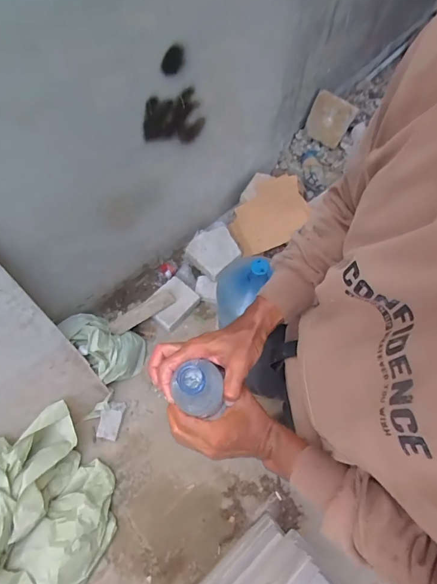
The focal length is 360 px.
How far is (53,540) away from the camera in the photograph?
1105 mm

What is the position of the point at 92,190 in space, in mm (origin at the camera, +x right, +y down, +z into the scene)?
(-395, -318, 1103)

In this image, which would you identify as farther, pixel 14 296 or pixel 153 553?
pixel 153 553

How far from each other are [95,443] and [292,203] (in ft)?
4.07

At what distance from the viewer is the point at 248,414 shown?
46.9 cm

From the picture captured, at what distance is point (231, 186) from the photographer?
1.62 meters

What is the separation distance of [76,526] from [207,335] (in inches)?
40.86

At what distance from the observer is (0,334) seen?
1008 millimetres

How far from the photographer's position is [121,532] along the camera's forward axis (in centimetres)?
122.1

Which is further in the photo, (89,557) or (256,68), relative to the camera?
(256,68)

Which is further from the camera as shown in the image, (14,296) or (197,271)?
(197,271)

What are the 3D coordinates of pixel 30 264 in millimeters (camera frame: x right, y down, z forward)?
(-602, -88, 1127)

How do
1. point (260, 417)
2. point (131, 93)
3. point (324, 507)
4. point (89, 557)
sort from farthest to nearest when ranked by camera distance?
point (89, 557) > point (131, 93) > point (260, 417) > point (324, 507)

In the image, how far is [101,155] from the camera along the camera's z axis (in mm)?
1033

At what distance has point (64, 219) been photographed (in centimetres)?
110.4

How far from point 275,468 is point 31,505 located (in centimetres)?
99.0

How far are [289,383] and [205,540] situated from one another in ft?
3.03

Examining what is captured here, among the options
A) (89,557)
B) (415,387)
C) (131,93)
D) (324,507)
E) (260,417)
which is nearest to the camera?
(415,387)

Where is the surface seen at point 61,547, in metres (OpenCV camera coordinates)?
(-0.476, 0.771, 1.098)

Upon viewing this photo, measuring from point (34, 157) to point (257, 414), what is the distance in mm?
832

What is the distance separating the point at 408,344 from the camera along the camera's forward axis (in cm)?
24.6

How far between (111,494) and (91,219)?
0.92 metres

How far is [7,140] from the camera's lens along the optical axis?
2.623 ft
